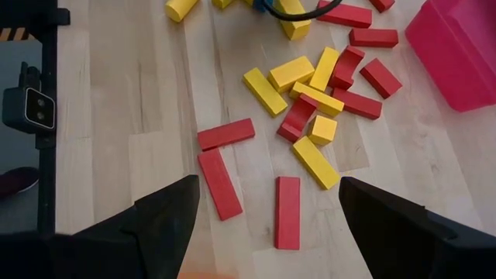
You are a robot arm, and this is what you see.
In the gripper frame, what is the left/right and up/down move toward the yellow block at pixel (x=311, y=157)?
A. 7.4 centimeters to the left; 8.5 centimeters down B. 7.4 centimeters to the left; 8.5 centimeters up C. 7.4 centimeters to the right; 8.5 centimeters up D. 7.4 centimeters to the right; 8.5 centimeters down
D.
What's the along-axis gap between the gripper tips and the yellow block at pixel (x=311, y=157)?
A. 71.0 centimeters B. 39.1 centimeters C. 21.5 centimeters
C.
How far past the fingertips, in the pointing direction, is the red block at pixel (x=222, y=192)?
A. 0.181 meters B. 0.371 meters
A.
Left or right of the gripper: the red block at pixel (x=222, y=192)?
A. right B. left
B.
